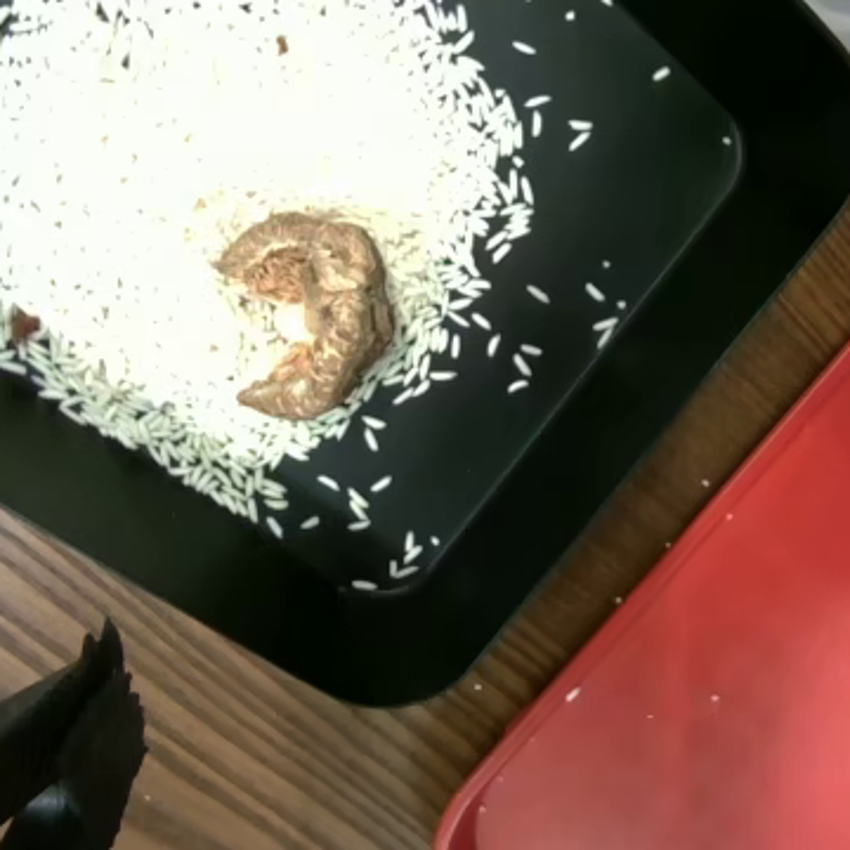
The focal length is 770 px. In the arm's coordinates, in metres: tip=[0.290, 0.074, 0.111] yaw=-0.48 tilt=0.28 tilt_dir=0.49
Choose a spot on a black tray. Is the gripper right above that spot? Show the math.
Black tray: pixel (515, 461)
Spot straight below the gripper: (429, 452)
Error right in the picture ≈ 0.024 m
Error up in the picture ≈ -0.003 m
Picture right, in the arm's axes = (cos(yaw), sin(yaw)) = (cos(-0.48), sin(-0.48)) = (0.887, -0.462)
Picture up, in the arm's axes = (-sin(yaw), cos(yaw)) = (0.462, 0.887)
Move = error right × picture right + error up × picture up = 0.024 × (0.887, -0.462) + (-0.003) × (0.462, 0.887) = (0.020, -0.014) m
Target = tip + move = (0.290, 0.074) + (0.020, -0.014) = (0.310, 0.060) m
Length of the move = √(0.020² + (-0.014)²) = 0.024 m
Lined up (within 0.02 m)? 0.024 ≥ 0.02, so no
